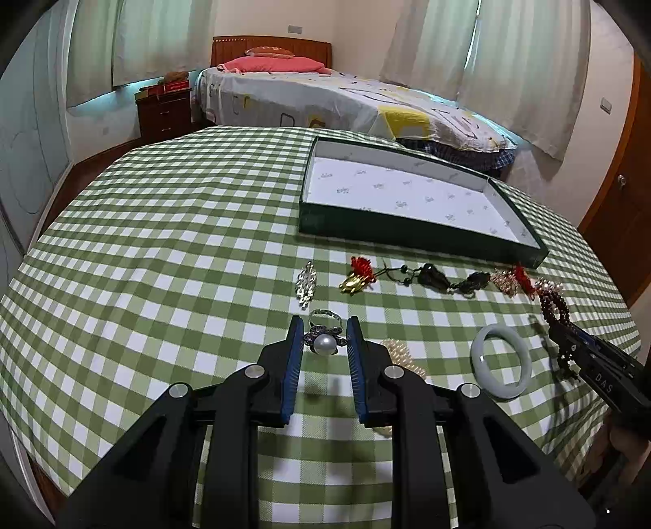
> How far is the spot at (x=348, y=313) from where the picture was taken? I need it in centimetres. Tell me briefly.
The spot at (x=348, y=313) lies at roughly 18.3 centimetres from the camera.
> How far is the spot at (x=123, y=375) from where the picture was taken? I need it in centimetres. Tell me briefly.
The spot at (x=123, y=375) lies at roughly 11.4 centimetres from the camera.
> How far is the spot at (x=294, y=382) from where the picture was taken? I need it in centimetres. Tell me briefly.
The spot at (x=294, y=382) lies at roughly 7.7 centimetres from the camera.
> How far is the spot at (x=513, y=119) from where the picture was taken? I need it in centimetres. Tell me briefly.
The spot at (x=513, y=119) lies at roughly 109.5 centimetres from the camera.
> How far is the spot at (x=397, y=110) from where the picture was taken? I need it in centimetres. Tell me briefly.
The spot at (x=397, y=110) lies at roughly 56.3 centimetres from the camera.
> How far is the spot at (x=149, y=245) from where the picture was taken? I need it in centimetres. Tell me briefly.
The spot at (x=149, y=245) lies at roughly 20.0 centimetres from the camera.
